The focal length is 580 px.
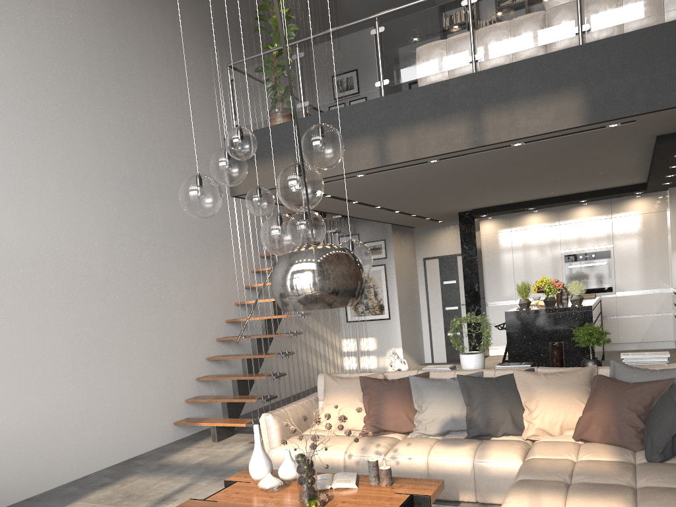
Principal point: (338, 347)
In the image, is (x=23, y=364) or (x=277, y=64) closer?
(x=23, y=364)

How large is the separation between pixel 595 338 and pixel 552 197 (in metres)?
4.79

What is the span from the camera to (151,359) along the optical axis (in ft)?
21.4

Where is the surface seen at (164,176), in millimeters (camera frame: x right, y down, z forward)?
(-2056, -2028, 6854)

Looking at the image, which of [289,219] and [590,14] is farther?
[590,14]

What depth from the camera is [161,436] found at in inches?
260

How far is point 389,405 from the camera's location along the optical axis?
4.63 m

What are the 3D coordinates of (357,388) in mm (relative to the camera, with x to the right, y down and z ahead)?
(165, 347, 4895)

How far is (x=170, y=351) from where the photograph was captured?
6.81 metres

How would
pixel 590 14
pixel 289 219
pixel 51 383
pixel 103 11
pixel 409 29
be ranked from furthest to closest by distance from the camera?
1. pixel 103 11
2. pixel 51 383
3. pixel 409 29
4. pixel 590 14
5. pixel 289 219

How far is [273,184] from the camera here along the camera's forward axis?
5787 mm

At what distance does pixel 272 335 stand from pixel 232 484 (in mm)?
3495

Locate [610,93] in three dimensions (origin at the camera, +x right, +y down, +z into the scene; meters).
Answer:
(2.06, -1.93, 4.38)

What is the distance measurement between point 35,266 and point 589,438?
4.88 meters

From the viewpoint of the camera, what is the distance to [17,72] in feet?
17.2

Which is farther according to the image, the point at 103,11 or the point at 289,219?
the point at 103,11

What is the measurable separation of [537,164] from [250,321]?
14.2 feet

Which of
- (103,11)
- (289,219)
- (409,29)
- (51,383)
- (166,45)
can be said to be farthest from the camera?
(166,45)

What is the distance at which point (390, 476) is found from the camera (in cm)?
348

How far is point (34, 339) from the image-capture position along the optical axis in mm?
5267

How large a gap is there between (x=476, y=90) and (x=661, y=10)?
54.6 inches

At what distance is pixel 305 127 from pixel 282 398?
4.49 metres

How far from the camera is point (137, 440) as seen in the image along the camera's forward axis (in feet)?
20.7
